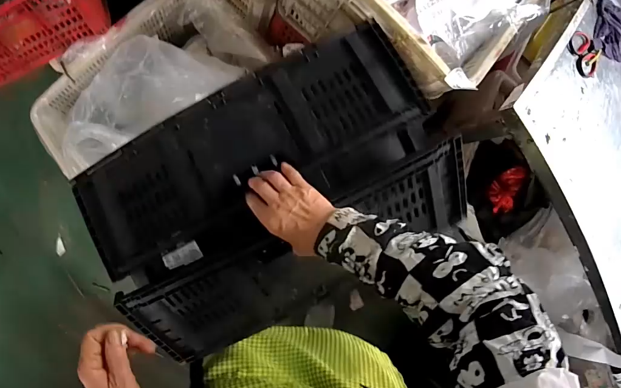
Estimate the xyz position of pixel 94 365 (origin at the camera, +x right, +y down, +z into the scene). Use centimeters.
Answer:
(-21.4, 17.4, 30.0)

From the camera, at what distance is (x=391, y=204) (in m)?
0.577

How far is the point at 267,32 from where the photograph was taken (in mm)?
987

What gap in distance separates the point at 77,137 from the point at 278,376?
68.8cm

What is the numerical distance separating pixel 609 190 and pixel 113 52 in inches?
50.67

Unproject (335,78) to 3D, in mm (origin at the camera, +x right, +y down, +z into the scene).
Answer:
(42, -188, 588)

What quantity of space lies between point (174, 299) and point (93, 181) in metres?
0.244

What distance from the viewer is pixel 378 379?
0.625 meters

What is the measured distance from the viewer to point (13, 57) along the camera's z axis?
2.359ft

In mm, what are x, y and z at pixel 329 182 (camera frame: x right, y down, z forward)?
(31, -18, 613)

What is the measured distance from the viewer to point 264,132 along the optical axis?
0.574 m

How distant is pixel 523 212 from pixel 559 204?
320 millimetres

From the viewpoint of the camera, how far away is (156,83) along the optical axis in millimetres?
925

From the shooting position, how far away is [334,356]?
0.689 metres

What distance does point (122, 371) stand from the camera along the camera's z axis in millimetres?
304

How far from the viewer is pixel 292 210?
1.590 ft
